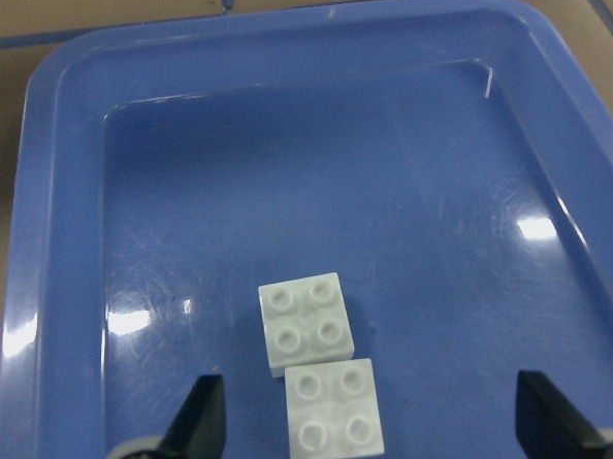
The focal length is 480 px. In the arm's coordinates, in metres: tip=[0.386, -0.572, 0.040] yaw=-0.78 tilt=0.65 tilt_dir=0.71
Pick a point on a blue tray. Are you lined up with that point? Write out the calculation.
Blue tray: at (423, 149)
Spot straight below the gripper: (365, 393)
Error right in the image ≈ 0.037 m
Error up in the image ≈ 0.123 m
Image right, in the arm's axes = (cos(yaw), sin(yaw)) = (cos(-0.78), sin(-0.78)) = (0.711, -0.703)
Image up, in the arm's axes = (-sin(yaw), cos(yaw)) = (0.703, 0.711)
Move = error right * image right + error up * image up = 0.037 * (0.711, -0.703) + 0.123 * (0.703, 0.711) = (0.113, 0.061) m
New position = tip + move = (0.386, -0.572) + (0.113, 0.061) = (0.499, -0.511) m
Distance to move = sqrt(0.113^2 + 0.061^2) = 0.128 m
Lined up (within 0.02 m)? 0.128 >= 0.02, so no
